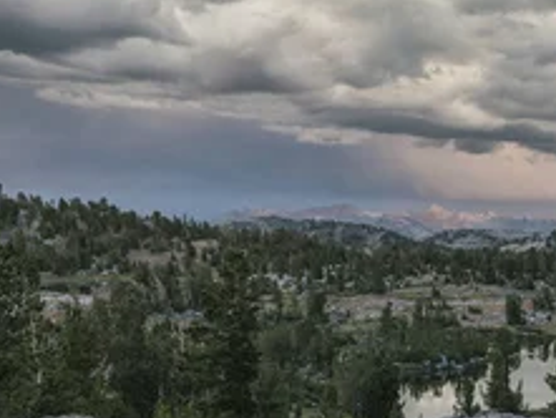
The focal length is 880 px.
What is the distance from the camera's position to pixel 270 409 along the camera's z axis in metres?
75.1

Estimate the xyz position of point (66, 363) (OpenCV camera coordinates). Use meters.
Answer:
(-13.31, 9.89, 63.40)

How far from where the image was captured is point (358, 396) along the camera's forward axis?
74192mm

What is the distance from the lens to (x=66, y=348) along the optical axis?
65.1 metres

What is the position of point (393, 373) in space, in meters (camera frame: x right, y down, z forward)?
(10.00, 13.69, 75.55)

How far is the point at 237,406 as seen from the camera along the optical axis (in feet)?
193

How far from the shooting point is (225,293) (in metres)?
58.9

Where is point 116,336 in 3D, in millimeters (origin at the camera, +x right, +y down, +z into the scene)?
(-13619, 10968, 84615)

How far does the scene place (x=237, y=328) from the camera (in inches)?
2296

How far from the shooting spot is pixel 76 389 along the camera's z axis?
62.2 metres

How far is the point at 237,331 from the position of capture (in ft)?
191

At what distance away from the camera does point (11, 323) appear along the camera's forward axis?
4227 cm
